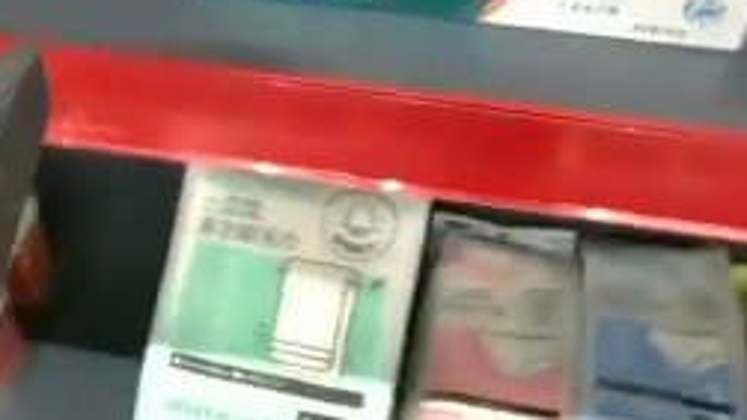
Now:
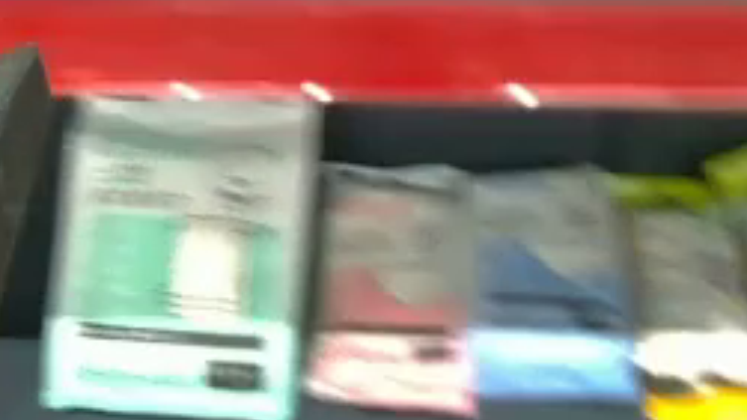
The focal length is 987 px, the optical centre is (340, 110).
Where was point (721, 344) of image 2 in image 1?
out of view
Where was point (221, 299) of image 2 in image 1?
[320, 348]
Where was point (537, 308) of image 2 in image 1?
[648, 401]
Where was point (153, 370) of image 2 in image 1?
[241, 412]
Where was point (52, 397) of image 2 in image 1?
out of view
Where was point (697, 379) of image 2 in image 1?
out of view
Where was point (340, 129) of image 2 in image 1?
hidden
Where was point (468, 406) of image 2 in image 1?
out of view
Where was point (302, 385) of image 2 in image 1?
out of view
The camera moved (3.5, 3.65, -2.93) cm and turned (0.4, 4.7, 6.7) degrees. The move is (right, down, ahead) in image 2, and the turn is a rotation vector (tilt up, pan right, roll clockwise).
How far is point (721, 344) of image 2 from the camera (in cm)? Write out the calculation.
In image 1: out of view, so can't triangulate
Depth by eye ≈ 69.4 cm
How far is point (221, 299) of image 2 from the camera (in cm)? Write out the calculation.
In image 1: (320, 348)
Lens distortion: small
Without the rotation = (320, 348) rotated by (-0.4, -4.7, -6.7) degrees = (267, 362)
Shift in y = 362 - 299 = 63 px
Pixels from centre = 362 - 110 = 252 px
Depth = (focal length × move down - pixels from centre × move ahead) / shift = (987 × 3.65 - 252 × (-2.93)) / 63 = (3602.55 - (-738.36)) / 63 = 4340.91 / 63 = 68.9 cm
